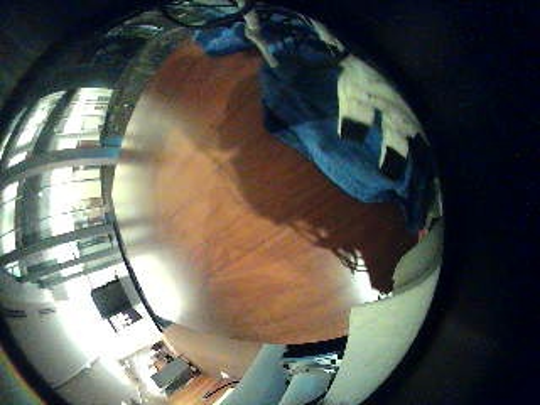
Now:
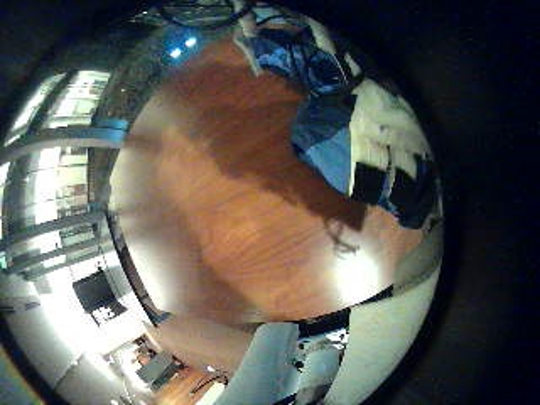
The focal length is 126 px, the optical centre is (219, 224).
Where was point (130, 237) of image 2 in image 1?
[131, 249]
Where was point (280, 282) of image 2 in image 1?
[233, 300]
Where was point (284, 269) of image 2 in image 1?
[233, 286]
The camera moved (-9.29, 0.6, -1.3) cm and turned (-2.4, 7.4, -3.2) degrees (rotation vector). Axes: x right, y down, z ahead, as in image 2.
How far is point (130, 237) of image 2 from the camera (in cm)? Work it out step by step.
Same point in image 1: (131, 249)
Lens distortion: too large to triangulate
Depth by eye: about 38.5 cm
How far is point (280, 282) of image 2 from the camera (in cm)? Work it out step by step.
Same point in image 1: (233, 300)
Lens distortion: too large to triangulate
Depth by eye: about 15.8 cm
